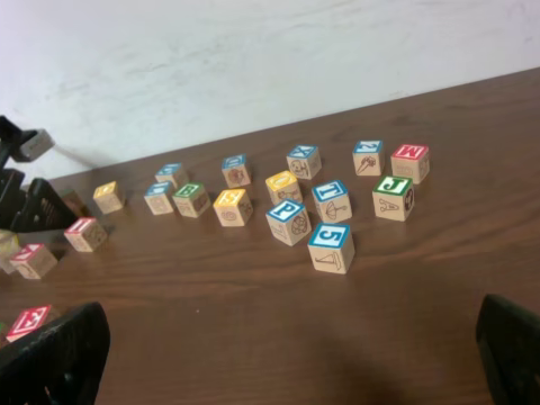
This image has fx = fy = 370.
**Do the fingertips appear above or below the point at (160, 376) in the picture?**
Above.

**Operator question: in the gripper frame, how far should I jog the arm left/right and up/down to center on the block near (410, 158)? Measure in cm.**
Right by 12.6 cm, then down by 4.5 cm.

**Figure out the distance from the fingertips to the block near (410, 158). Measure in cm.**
Around 31.9 cm.

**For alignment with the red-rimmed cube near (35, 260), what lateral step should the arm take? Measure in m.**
Left by 0.289 m.

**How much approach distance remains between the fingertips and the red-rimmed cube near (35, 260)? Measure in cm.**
Around 27.6 cm.

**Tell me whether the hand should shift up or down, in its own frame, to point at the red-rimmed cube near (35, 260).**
Down.

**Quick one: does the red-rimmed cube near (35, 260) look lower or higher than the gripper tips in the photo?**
Higher.

